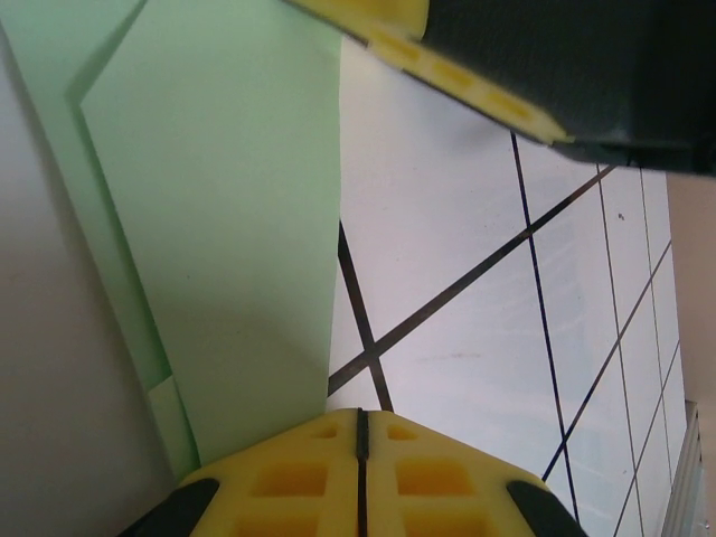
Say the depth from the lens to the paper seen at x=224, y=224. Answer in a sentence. The depth of the paper seen at x=224, y=224 is 8.0 cm.
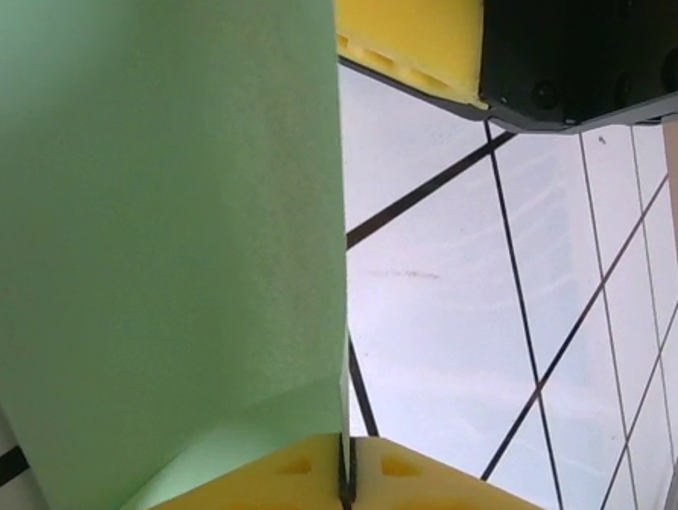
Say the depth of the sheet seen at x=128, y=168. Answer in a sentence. The depth of the sheet seen at x=128, y=168 is 9.7 cm.
